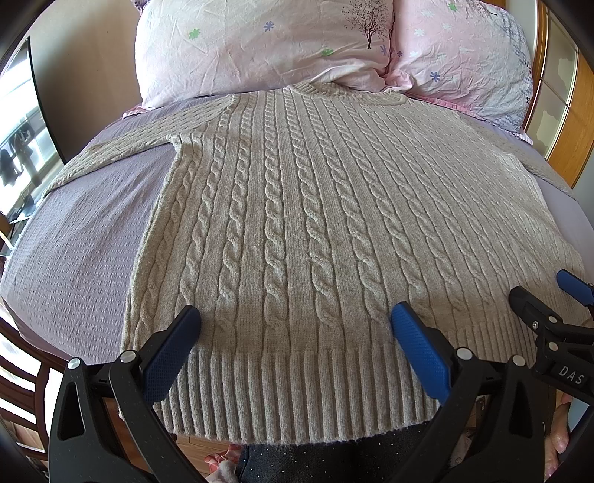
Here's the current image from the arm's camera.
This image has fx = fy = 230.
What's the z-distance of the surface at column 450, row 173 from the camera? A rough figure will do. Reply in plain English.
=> The distance from the camera to the surface at column 450, row 173 is 187 mm.
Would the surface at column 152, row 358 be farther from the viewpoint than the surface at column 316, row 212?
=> no
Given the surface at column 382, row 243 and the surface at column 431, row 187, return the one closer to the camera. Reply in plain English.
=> Of the surface at column 382, row 243 and the surface at column 431, row 187, the shallower in depth is the surface at column 382, row 243.
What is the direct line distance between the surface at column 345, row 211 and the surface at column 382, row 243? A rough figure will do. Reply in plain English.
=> The Euclidean distance from the surface at column 345, row 211 to the surface at column 382, row 243 measures 34 mm.
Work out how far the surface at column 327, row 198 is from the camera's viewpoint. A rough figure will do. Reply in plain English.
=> The estimated depth of the surface at column 327, row 198 from the camera is 161 mm.
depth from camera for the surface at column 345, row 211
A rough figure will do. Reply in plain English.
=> The estimated depth of the surface at column 345, row 211 from the camera is 153 mm.
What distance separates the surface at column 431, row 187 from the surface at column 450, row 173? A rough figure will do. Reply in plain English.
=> The direct distance between the surface at column 431, row 187 and the surface at column 450, row 173 works out to 48 mm.
